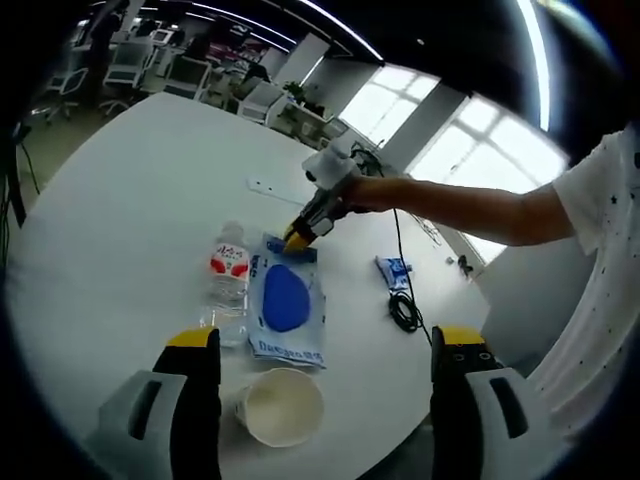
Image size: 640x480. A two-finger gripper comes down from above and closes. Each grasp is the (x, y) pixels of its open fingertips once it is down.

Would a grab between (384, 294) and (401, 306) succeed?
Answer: Yes

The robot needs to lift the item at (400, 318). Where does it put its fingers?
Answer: [[404, 310], [409, 339]]

